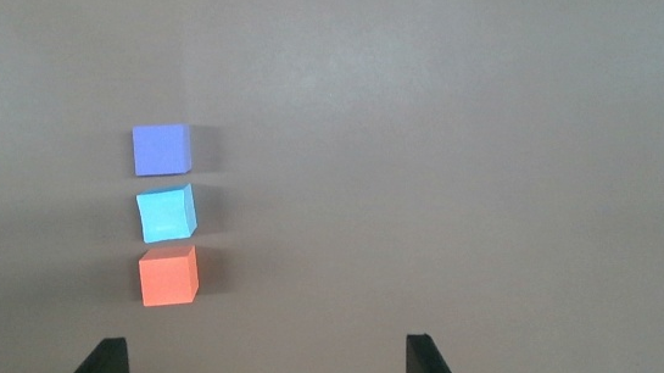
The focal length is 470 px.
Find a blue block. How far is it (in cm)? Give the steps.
Pixel: (162, 146)
Opposite edges: (134, 151), (190, 148)
Size in pixels = sqrt((190 - 134)^2 + (151 - 148)^2) = 56 px
Actual size: about 6.7 cm
Distance from the camera = focal length * actual size / size in pixels = 470 * 6.7 / 56 = 56.2 cm
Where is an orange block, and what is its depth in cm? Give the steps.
Pixel: (167, 268)
Opposite edges: (166, 248), (171, 304)
Size in pixels = sqrt((171 - 166)^2 + (304 - 248)^2) = 56 px
Actual size: about 7.2 cm
Distance from the camera = focal length * actual size / size in pixels = 470 * 7.2 / 56 = 60.4 cm
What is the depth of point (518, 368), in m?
0.709
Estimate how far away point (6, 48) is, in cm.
60.5
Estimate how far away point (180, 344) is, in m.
0.669
